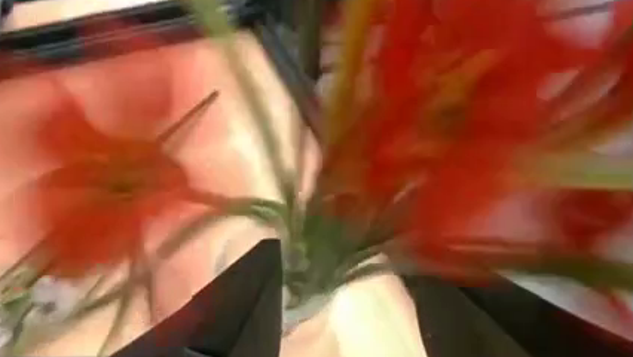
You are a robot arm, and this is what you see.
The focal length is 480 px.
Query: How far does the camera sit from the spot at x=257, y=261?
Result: 9.1 cm.
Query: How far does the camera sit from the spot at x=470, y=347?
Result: 7.9 cm.
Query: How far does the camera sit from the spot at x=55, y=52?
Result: 50.0 cm.
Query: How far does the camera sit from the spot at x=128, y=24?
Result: 54.2 cm.
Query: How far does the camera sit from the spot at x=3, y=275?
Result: 32.4 cm.
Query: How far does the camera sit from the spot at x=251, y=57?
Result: 51.3 cm.
